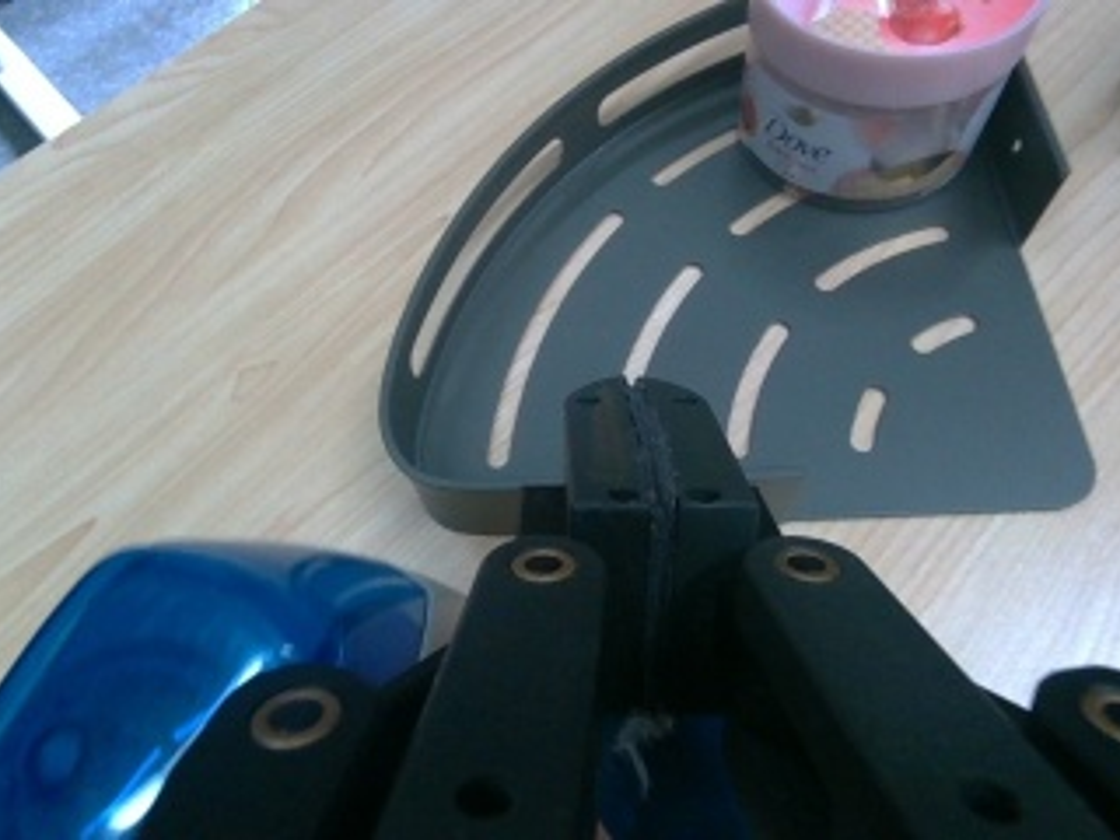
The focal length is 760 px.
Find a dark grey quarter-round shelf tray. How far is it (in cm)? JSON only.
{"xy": [939, 421], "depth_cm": 25.2}
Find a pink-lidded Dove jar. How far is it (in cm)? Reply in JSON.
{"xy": [887, 82], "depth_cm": 24.0}
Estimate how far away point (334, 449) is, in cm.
27.2
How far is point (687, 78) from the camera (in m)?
0.320
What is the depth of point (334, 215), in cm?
32.3
